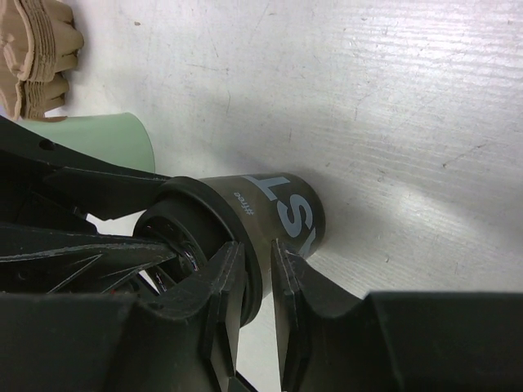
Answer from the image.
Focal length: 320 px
**Question:** Should someone behind the camera, looking the same way, grab the brown cup carrier at (x=41, y=42) with their left or right hand to avoid reaching across their body?
a) right b) left
**Answer:** b

**Question:** Which side of the photo, top or bottom, should a crop start from so that the brown cup carrier at (x=41, y=42) disappears before the pale green paper cup at (x=117, y=139)?
a) top b) bottom
**Answer:** a

**Question:** If you rotated this photo by 180 degrees, would the pale green paper cup at (x=117, y=139) be the lower of the two, compared with the brown cup carrier at (x=41, y=42)?
a) no b) yes
**Answer:** a

**Question:** Should someone who says the brown cup carrier at (x=41, y=42) appears left of the gripper in the wrist camera view be corrected?
a) no b) yes
**Answer:** a

